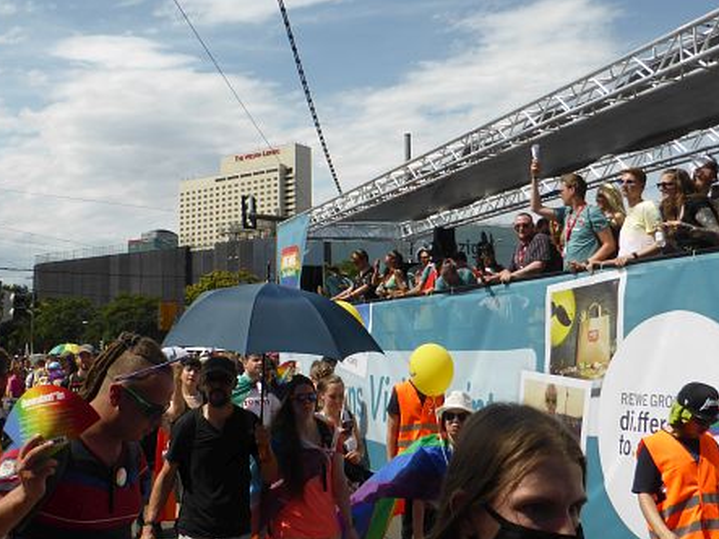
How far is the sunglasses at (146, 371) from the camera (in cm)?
205.0
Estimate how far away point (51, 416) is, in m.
2.01
